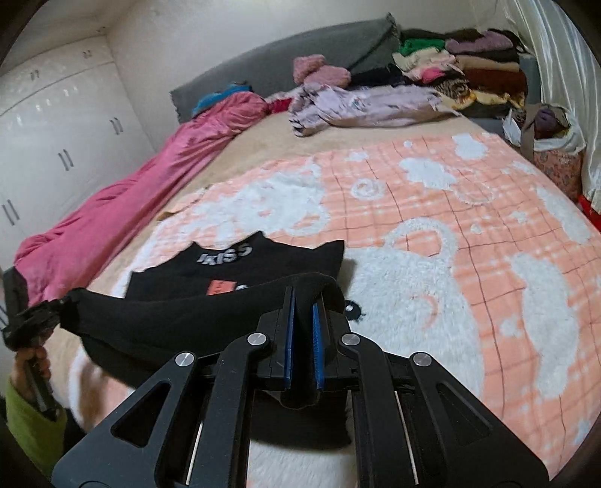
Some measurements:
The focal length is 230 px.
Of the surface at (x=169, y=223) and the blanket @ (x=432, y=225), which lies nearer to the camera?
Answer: the blanket @ (x=432, y=225)
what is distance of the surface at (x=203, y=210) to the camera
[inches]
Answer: about 21.9 in
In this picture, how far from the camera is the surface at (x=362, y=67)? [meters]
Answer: about 1.398 m
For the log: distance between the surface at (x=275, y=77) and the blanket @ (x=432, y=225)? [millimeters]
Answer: about 1918 mm
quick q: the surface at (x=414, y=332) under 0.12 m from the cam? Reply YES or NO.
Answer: NO
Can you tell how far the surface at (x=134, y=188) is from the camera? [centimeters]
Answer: about 70.8 cm
